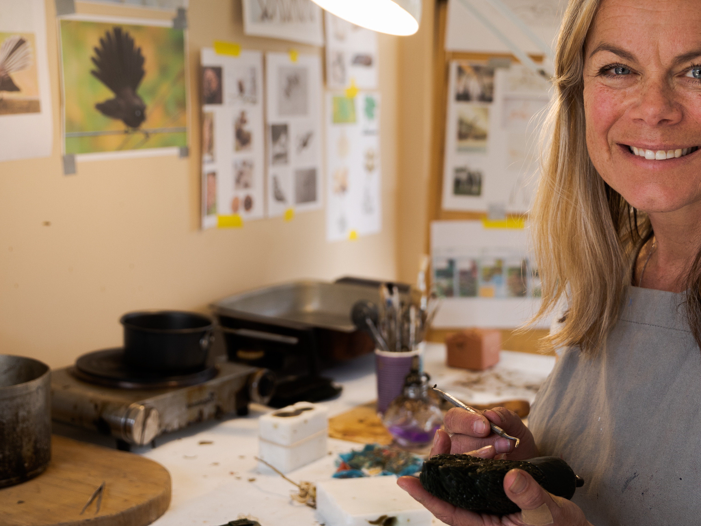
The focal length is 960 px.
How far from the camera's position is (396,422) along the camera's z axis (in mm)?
1809

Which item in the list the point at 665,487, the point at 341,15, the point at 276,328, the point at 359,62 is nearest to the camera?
the point at 665,487

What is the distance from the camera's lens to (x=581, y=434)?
4.15 feet

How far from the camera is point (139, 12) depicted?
2.11 meters

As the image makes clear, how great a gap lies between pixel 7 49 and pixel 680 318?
130cm

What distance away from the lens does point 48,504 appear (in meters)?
1.43

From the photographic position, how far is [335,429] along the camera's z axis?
1.88 m

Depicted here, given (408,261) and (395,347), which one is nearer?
(395,347)

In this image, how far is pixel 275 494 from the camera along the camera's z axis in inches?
61.9

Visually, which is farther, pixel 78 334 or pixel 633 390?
pixel 78 334

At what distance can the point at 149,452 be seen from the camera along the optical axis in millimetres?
1758

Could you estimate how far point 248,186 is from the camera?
2465 mm

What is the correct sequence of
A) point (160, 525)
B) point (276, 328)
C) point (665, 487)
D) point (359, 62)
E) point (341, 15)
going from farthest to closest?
1. point (359, 62)
2. point (276, 328)
3. point (341, 15)
4. point (160, 525)
5. point (665, 487)

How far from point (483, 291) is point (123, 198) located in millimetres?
1041

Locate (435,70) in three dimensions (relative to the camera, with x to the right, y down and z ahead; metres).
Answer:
(0.27, -0.61, 3.05)

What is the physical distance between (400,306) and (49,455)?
71 cm

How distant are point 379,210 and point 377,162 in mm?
153

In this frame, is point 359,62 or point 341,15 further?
point 359,62

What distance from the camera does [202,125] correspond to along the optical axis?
2.31 meters

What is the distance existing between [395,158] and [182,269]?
1.03 meters

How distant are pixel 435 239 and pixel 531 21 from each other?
2.15 ft

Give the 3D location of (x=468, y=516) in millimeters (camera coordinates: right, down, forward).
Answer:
(128, 274, 1026)

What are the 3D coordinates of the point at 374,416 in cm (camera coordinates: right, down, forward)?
(5, 31, 196)
